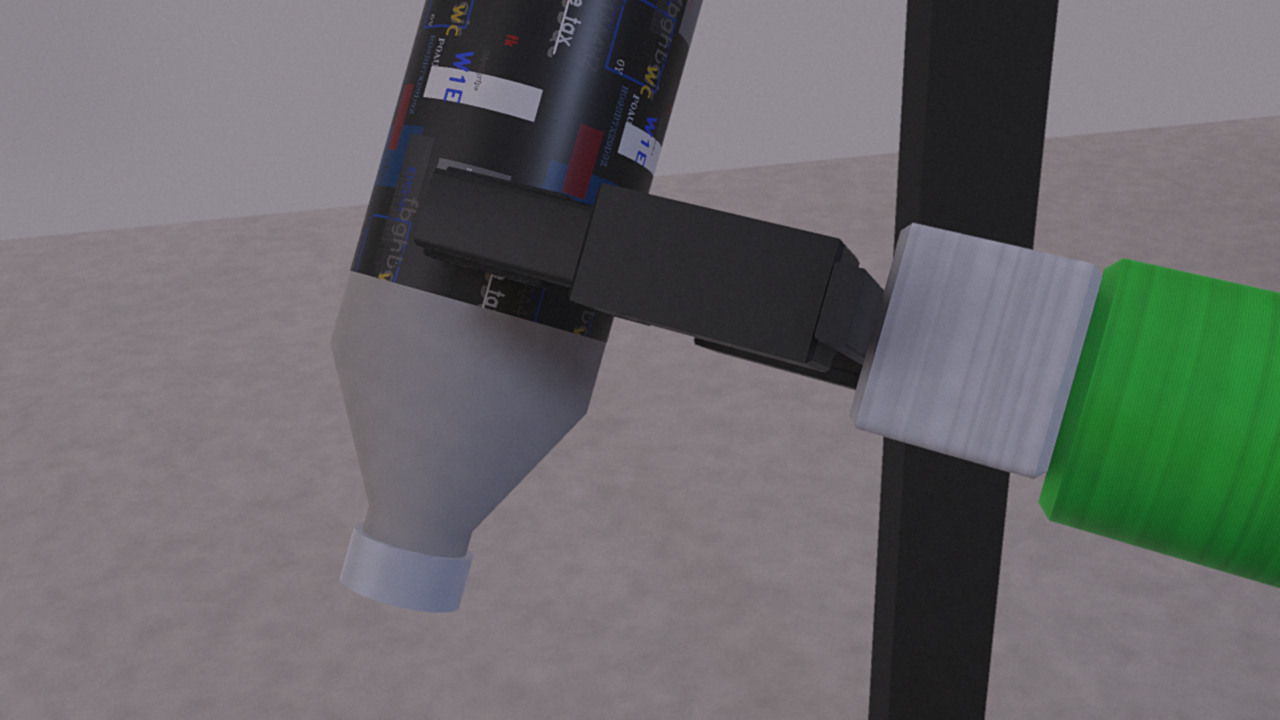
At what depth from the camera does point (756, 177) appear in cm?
423.4

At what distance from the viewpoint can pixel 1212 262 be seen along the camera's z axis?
3.337 m

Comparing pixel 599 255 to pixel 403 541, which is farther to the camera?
pixel 403 541

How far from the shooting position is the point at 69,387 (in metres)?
2.839

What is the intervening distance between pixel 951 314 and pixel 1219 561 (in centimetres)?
7.2

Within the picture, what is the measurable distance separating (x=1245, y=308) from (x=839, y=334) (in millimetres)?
81

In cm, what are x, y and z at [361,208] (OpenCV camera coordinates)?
(-91.4, -49.7, 405.3)

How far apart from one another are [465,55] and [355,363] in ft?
0.241

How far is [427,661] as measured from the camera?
6.168 ft

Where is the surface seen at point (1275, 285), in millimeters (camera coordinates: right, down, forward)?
(1631, -191, 3169)

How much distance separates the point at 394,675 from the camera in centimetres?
185.2

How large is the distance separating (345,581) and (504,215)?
0.333ft

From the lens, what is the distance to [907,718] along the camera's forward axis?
1308 mm

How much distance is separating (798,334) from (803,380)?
100.20 inches

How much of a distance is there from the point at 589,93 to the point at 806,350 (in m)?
0.088

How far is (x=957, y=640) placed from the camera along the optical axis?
1281 millimetres

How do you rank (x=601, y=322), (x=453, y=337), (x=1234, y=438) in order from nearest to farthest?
(x=1234, y=438)
(x=453, y=337)
(x=601, y=322)

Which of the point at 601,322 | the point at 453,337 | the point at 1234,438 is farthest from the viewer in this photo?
the point at 601,322

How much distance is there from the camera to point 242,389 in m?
2.798

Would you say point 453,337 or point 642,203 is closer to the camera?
point 642,203

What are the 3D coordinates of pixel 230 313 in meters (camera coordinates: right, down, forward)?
(-1.071, -0.122, 3.231)

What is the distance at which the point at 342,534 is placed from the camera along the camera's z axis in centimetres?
222.0
